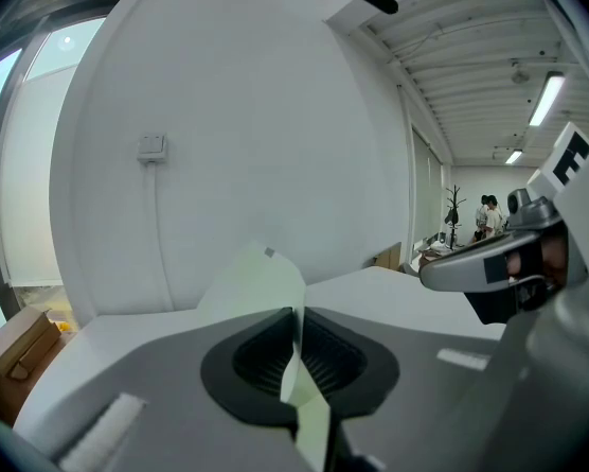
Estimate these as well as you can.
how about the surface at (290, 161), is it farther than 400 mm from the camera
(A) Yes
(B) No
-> A
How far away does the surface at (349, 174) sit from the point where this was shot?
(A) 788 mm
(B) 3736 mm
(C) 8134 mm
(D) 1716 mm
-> A
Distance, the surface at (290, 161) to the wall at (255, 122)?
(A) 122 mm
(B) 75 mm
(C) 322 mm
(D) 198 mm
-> D
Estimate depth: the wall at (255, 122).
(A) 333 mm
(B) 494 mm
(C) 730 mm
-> B
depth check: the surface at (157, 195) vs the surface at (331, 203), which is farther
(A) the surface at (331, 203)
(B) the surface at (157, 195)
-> A
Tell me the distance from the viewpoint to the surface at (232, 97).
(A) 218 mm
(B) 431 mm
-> B
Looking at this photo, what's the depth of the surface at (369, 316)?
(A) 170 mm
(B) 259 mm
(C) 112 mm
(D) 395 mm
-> D
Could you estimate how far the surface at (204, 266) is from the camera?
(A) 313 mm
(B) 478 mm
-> B
